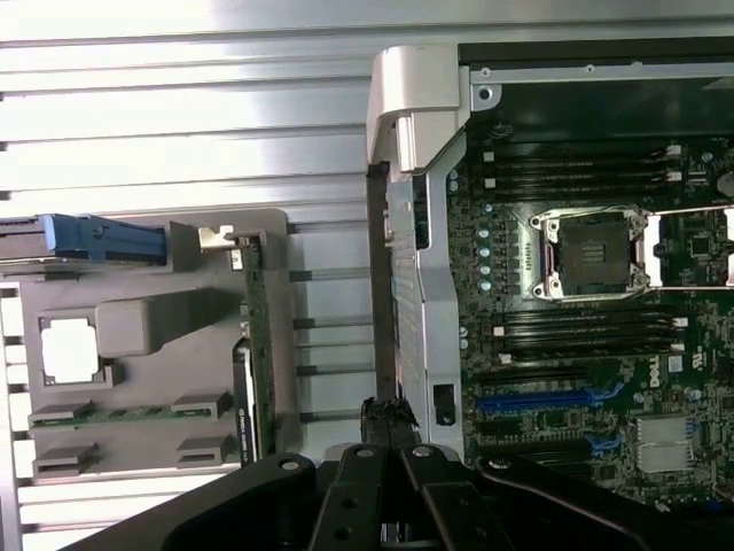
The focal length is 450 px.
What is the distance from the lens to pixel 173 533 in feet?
0.248

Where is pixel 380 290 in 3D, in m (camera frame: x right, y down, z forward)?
(0.011, 0.008, 0.361)

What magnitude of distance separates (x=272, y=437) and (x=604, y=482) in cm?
27.5

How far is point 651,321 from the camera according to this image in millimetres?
363

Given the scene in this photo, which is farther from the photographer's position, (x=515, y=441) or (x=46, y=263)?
(x=515, y=441)

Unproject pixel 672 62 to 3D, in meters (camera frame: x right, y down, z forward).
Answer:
(0.145, -0.103, 0.211)

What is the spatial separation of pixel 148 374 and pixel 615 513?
364 millimetres

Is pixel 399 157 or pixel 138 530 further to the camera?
pixel 399 157

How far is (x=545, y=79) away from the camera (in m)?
0.210

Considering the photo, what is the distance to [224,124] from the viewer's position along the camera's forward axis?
0.370m

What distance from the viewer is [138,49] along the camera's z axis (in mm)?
367

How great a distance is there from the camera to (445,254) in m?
0.225

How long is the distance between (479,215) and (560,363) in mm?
137

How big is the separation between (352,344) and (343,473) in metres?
0.283

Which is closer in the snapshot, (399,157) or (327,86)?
(399,157)

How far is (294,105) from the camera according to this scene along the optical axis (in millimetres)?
371

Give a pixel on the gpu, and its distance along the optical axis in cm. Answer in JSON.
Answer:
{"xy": [256, 343], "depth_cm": 30.3}

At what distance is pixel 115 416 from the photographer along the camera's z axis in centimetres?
35.2
